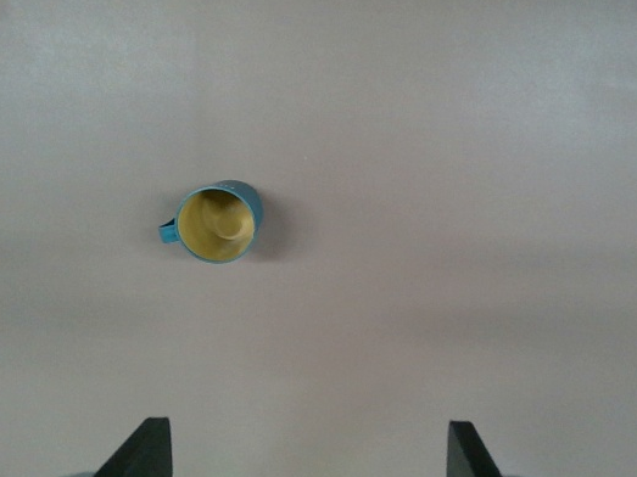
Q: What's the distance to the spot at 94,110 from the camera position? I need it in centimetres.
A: Approximately 56.4 cm.
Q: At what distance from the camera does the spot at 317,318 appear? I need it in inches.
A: Approximately 24.3 in.
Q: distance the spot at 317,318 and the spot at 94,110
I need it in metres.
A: Approximately 0.365 m.
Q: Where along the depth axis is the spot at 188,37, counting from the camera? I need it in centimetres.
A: Approximately 54.5 cm.
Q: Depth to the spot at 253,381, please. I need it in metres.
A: Approximately 0.638 m.
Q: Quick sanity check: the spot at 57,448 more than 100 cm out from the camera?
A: No.
